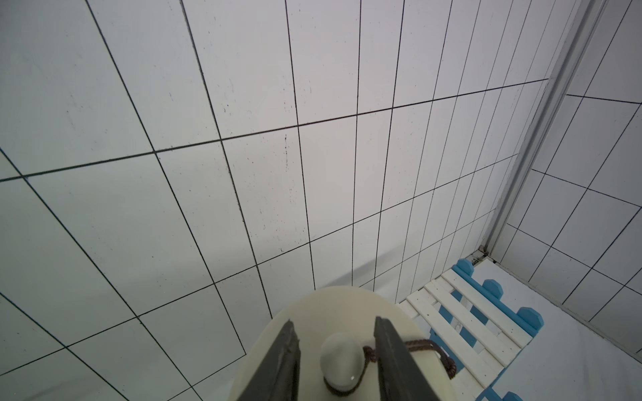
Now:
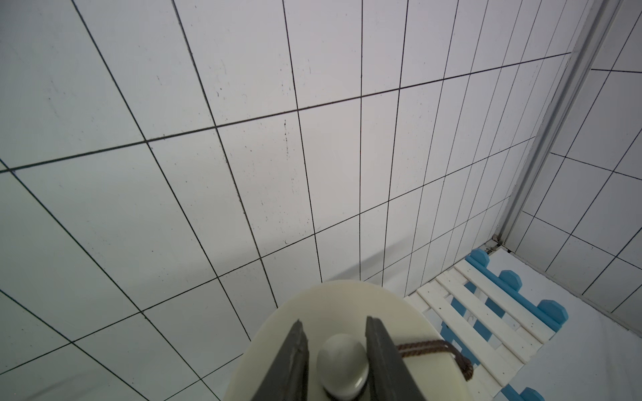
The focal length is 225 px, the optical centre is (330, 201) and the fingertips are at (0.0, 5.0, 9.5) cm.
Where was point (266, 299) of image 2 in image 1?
[260, 306]
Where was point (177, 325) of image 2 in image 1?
[171, 332]
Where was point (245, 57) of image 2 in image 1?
[252, 77]
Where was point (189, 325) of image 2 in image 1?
[183, 331]
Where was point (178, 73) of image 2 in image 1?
[188, 91]
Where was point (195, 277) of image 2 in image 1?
[193, 283]
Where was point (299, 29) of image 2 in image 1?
[302, 52]
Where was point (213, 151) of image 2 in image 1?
[217, 162]
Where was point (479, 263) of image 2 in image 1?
[465, 272]
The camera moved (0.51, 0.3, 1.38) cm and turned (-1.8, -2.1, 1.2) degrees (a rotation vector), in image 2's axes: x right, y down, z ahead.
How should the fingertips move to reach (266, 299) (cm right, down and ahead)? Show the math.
Match in image 1: (260, 306)
Lens distortion: small
Corrected for the turn = (260, 306) rotated by (1.8, 2.1, -1.2) degrees = (272, 298)
Shift in x = 272 - 266 = 6 px, too small to triangulate
Estimated depth ≈ 32.3 cm
Right of the camera ≈ -9.2 cm
Down from the camera ≈ 13.3 cm
Offset = (right, down, depth) - fingertips = (-9.2, 13.3, 32.3) - (0.0, 5.0, 9.5) = (-9.2, 8.3, 22.8) cm
Would the fingertips close on that exact spot? no
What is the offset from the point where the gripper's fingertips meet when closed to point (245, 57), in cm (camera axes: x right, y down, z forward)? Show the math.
Match in image 1: (252, 77)
Lens distortion: small
Corrected for the turn = (252, 77) rotated by (1.8, 2.1, -1.2) degrees = (257, 71)
Shift in y = 71 - 57 = 14 px
Pixels from centre = 71 - 201 = -130 px
Depth = (focal length · move down - pixels from centre · move ahead) / shift = (225 · 0.3 - (-130) · 1.38) / 14 = (67.5 - (-179.4)) / 14 = 246.9 / 14 = 17.6 cm
Right of the camera ≈ -6.6 cm
Down from the camera ≈ -10.5 cm
Offset = (right, down, depth) - fingertips = (-6.6, -10.5, 17.6) - (0.0, 5.0, 9.5) = (-6.6, -15.5, 8.1) cm
Would the fingertips close on that exact spot? no
